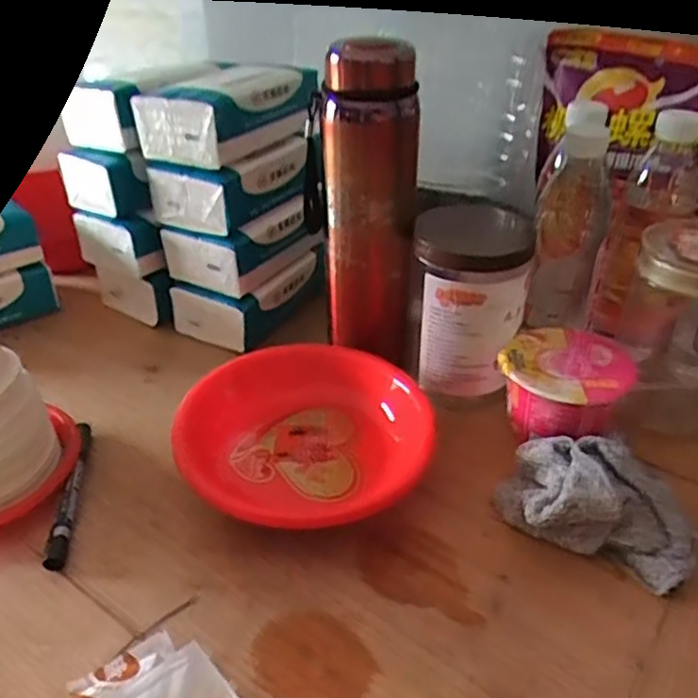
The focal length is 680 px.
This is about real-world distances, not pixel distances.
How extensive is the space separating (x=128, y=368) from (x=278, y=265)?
17.6 centimetres

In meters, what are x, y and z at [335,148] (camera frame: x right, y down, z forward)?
(-0.011, -0.155, 0.528)

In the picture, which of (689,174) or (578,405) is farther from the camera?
(689,174)

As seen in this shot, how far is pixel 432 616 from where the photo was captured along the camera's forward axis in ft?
1.407

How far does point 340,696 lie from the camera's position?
389mm

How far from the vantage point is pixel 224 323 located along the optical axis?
642mm

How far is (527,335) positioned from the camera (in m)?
0.563

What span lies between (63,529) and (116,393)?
0.558 ft

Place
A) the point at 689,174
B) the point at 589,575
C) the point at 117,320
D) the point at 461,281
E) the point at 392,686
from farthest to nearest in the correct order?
1. the point at 117,320
2. the point at 689,174
3. the point at 461,281
4. the point at 589,575
5. the point at 392,686

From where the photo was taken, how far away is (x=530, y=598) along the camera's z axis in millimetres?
440

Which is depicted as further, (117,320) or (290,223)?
(117,320)

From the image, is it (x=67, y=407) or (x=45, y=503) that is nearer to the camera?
(x=45, y=503)

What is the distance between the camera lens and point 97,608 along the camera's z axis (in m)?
0.434

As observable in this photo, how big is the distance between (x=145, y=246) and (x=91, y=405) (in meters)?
0.155

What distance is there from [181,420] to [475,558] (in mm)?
226

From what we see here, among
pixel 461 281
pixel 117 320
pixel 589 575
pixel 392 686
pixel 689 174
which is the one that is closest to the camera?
pixel 392 686

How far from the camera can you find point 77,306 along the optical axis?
731 mm

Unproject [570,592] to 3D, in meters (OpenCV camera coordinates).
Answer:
(0.144, 0.159, 0.446)

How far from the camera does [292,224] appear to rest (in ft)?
2.077

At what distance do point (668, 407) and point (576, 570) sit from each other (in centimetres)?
19.3

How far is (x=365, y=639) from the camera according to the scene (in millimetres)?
416

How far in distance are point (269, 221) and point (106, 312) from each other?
220 mm

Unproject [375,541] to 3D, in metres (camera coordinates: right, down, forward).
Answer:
(0.019, 0.136, 0.481)
